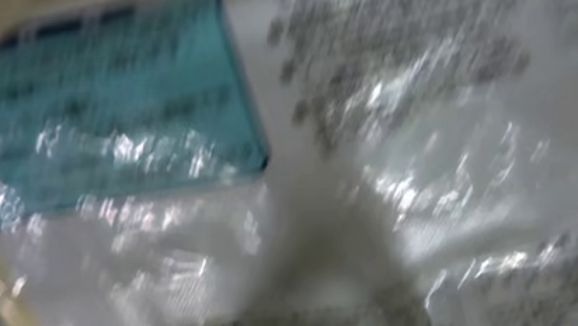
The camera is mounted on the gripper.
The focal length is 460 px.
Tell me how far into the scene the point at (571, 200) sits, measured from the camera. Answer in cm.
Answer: 8.2 cm
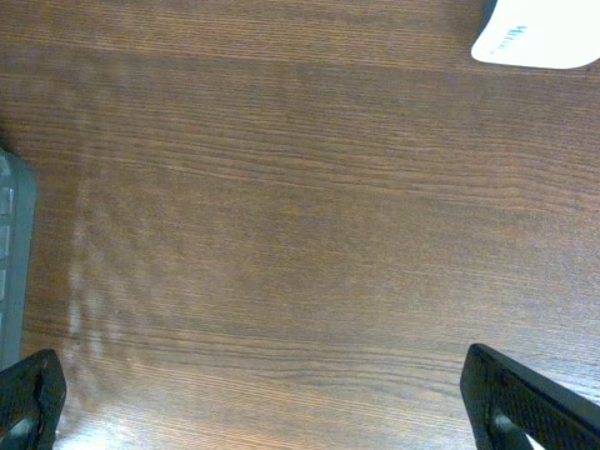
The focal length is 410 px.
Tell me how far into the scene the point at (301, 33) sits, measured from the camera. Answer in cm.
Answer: 34.6 cm
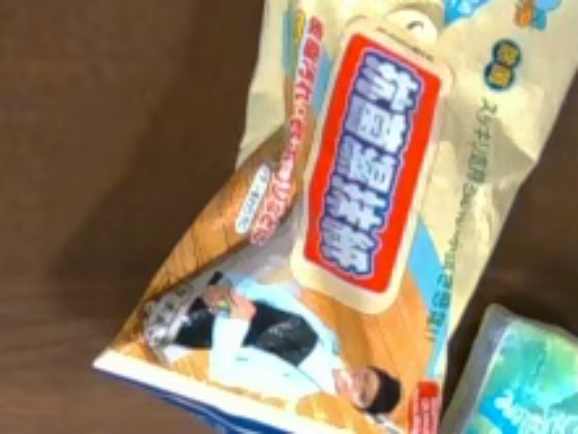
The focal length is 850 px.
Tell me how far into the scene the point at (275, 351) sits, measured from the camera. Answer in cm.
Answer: 28.7 cm
